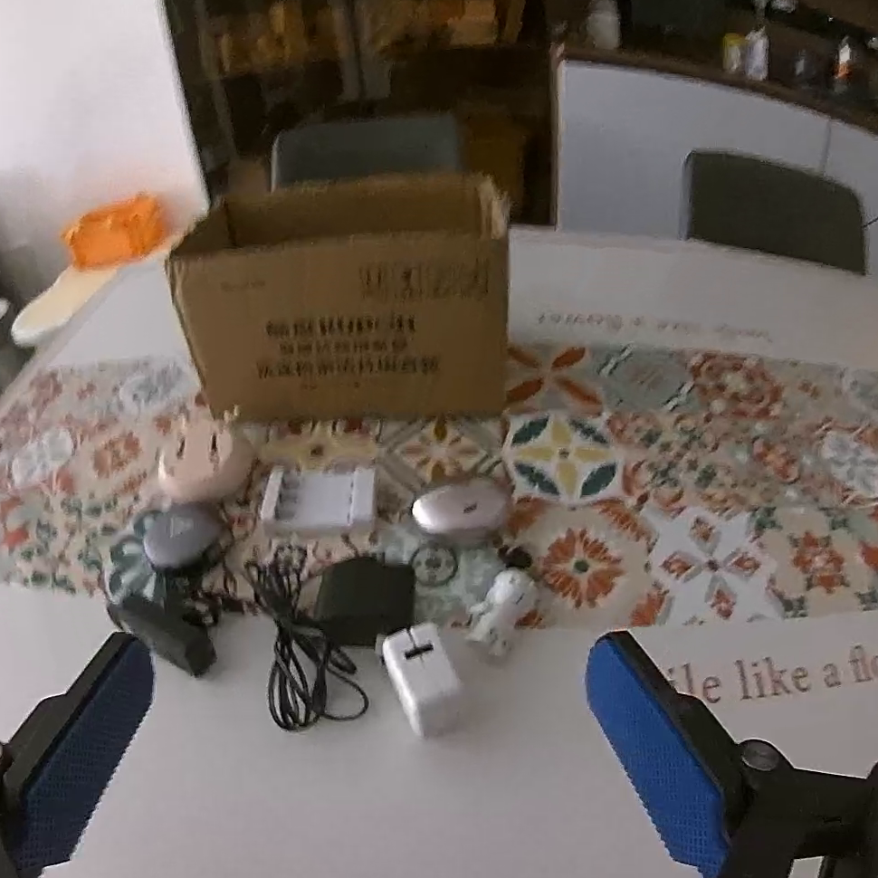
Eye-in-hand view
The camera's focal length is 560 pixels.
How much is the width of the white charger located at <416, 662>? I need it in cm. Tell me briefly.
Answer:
2.8 cm, roughly.
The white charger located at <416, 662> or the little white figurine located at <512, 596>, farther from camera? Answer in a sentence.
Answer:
The little white figurine is more distant.
